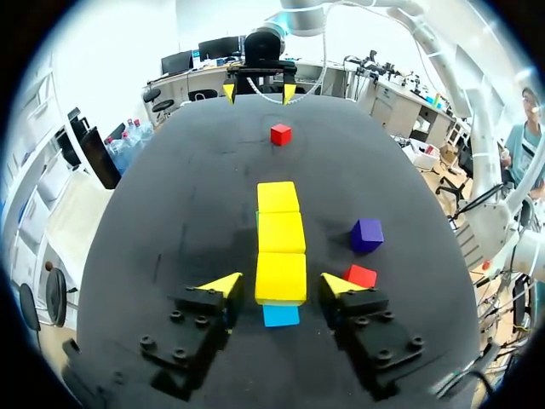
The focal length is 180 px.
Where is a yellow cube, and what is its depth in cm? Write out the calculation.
Location: (281, 277)
Edges: (255, 279), (306, 279)
Size in the image = 306 - 255 = 51 px
True size ≈ 3.0 cm
Depth = focal length * true size / size in the image = 180 * 3.0 / 51 = 10.6 cm
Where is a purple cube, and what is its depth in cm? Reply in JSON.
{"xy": [366, 234], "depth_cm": 18.8}
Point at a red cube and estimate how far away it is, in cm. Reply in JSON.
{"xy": [364, 277], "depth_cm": 15.7}
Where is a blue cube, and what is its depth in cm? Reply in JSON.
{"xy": [277, 315], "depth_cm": 13.5}
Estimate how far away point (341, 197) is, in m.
0.263
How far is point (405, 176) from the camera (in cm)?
30.9
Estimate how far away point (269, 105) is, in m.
0.489
